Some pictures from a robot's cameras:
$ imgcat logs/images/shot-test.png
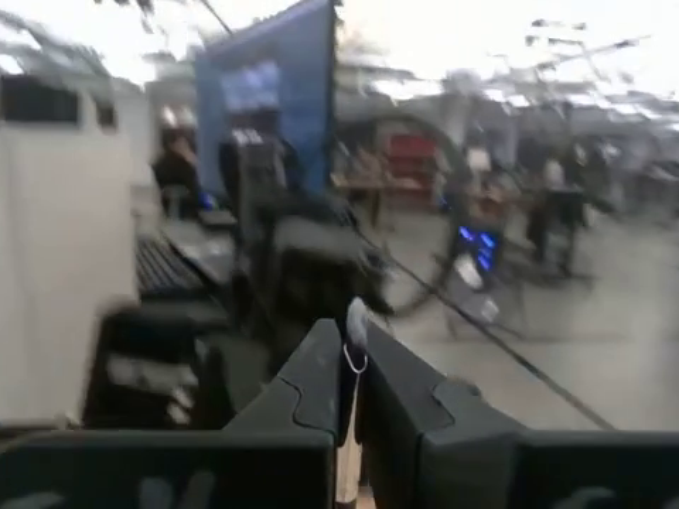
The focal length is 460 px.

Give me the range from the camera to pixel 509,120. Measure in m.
Around 4.64 m.

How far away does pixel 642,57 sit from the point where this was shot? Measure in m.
Around 4.51 m.

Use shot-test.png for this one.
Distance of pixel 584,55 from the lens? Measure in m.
Around 4.50 m.

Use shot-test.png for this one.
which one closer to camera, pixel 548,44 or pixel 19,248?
Pixel 19,248.

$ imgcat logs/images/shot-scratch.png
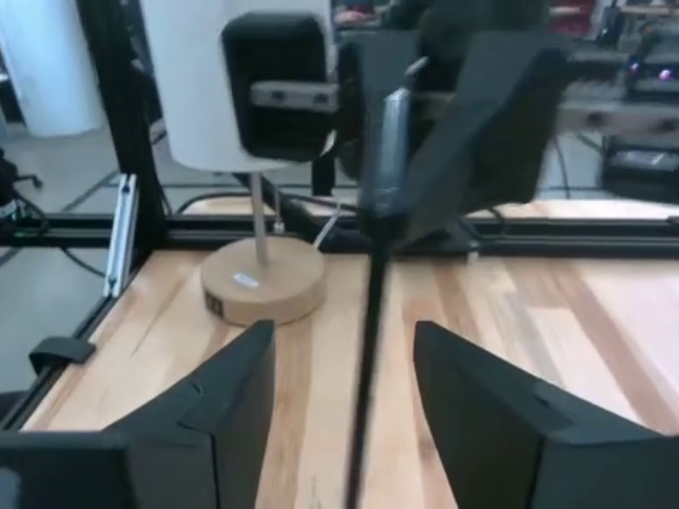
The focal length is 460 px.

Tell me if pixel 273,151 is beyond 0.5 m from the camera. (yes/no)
No.

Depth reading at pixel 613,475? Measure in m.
Around 0.05 m.

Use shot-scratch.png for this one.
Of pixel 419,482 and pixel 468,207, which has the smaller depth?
Pixel 468,207.

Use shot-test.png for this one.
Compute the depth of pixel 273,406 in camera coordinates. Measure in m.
Around 0.06 m.

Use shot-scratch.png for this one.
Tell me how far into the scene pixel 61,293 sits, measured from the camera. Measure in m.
Around 1.98 m.

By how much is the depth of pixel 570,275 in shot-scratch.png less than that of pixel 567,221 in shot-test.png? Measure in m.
4.11 m.

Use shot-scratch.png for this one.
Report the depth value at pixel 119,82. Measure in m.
Around 0.50 m.

